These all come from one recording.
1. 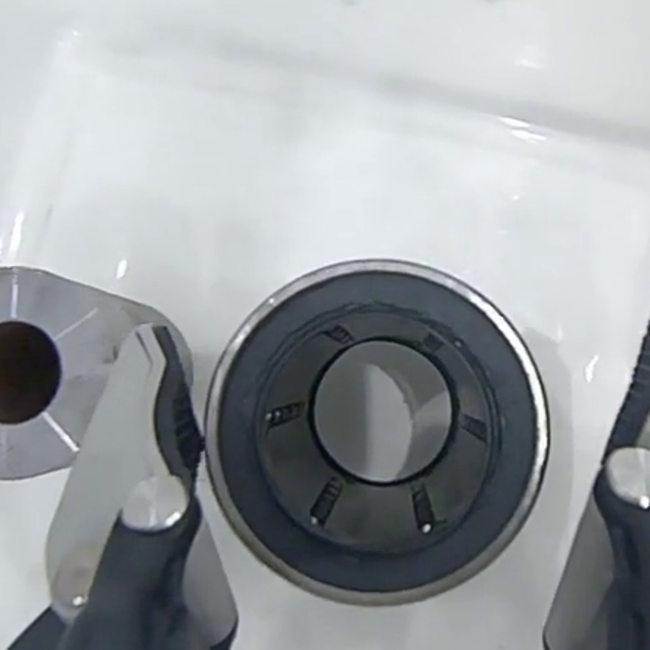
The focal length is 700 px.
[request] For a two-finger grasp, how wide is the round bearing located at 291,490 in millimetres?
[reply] approximately 50 mm
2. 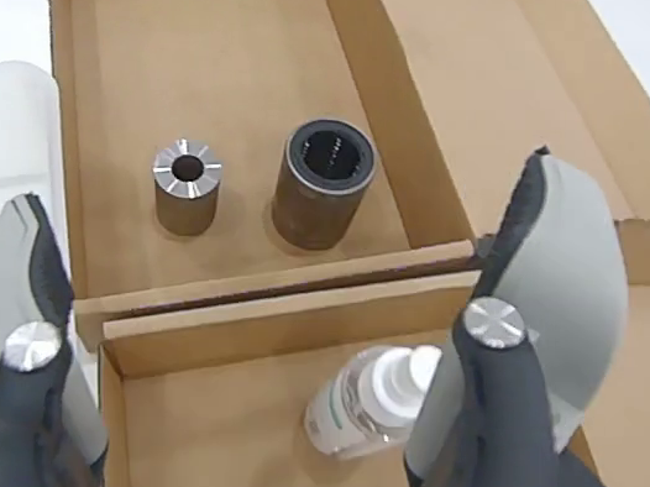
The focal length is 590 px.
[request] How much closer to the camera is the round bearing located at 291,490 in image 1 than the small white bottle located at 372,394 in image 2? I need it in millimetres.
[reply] 120 mm
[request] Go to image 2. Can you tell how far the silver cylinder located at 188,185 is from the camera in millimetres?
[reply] approximately 329 mm
